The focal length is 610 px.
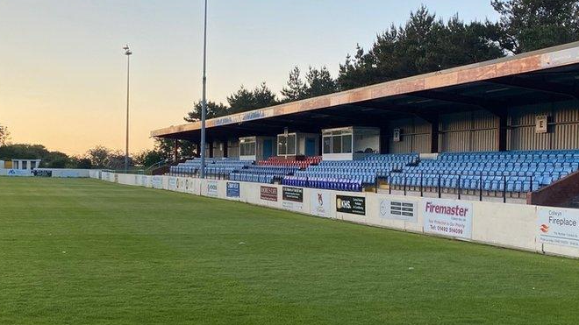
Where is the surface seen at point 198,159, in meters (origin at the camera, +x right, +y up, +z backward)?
(-9.34, 0.25, -64.22)

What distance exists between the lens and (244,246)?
14.0m

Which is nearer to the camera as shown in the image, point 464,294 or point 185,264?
point 464,294

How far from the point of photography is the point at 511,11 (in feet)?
137

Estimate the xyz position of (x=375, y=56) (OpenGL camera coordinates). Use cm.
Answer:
(753, 922, -5277)

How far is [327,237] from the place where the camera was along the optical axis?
1621 centimetres

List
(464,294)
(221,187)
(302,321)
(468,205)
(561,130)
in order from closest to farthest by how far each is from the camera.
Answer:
1. (302,321)
2. (464,294)
3. (468,205)
4. (561,130)
5. (221,187)

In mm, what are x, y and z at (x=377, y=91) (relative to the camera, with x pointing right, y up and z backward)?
(4299, 3453, -29487)

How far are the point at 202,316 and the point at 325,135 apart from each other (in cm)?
3522

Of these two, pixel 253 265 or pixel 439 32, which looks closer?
pixel 253 265

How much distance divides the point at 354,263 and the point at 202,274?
123 inches

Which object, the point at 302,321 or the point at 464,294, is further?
the point at 464,294

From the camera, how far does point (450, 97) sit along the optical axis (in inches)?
1082

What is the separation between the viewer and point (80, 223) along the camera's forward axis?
61.9 ft

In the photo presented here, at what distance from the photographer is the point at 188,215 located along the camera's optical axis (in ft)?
74.3

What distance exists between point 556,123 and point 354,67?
30.5m

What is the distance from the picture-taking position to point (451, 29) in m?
43.4

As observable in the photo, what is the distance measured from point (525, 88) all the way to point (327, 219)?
9167 mm

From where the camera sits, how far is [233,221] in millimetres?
20771

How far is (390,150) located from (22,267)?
30.6 metres

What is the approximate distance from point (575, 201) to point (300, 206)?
35.9ft

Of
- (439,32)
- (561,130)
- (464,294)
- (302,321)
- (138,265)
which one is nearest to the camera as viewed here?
(302,321)

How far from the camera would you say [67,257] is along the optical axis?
1201cm
